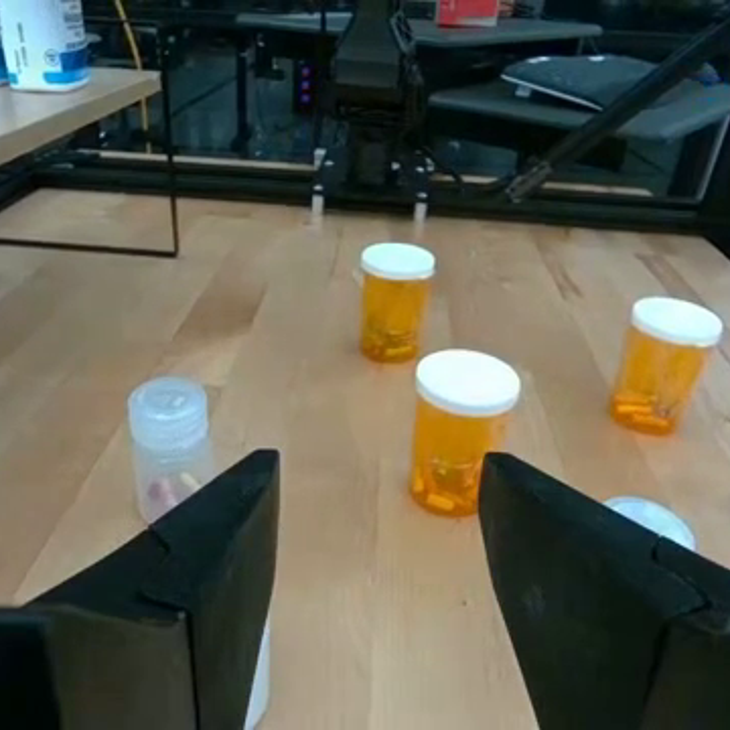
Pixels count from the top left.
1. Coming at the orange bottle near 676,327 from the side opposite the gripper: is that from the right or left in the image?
Right
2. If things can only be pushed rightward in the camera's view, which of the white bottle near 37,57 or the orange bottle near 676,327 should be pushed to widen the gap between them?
The orange bottle
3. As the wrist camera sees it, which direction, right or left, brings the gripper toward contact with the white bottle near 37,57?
Left
